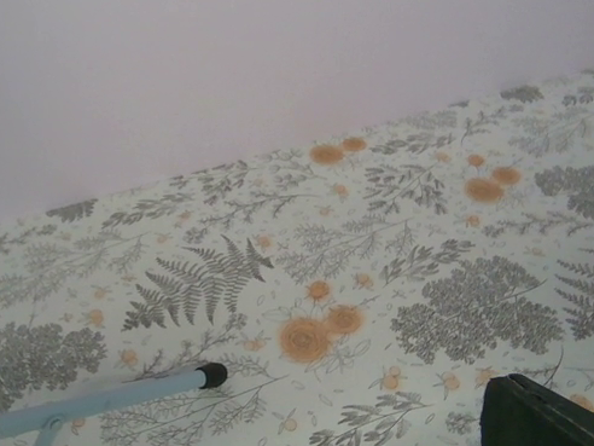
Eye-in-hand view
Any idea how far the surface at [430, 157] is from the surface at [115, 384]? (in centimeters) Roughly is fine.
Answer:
~44 centimeters.
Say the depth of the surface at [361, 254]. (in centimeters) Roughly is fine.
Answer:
~53 centimeters.
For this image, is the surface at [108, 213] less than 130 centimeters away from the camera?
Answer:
Yep.
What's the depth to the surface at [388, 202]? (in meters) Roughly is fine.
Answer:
~0.59 meters.
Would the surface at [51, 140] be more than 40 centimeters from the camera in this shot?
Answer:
Yep.
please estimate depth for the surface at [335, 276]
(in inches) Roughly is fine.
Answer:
~20 inches.
